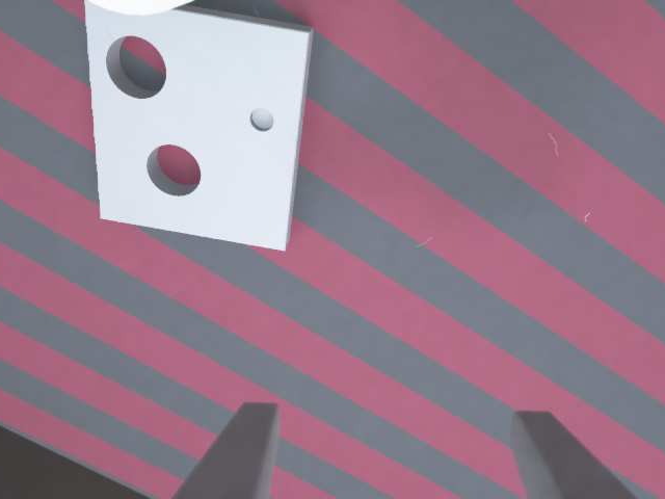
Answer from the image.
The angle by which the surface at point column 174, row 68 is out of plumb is 90°.
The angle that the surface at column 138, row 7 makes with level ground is 62°.
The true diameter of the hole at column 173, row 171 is 1.0 inches.
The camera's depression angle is 60°.
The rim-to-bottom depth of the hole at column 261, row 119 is 0.2 inches.
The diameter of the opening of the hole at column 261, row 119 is 0.4 inches.
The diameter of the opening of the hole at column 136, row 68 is 1.0 inches.
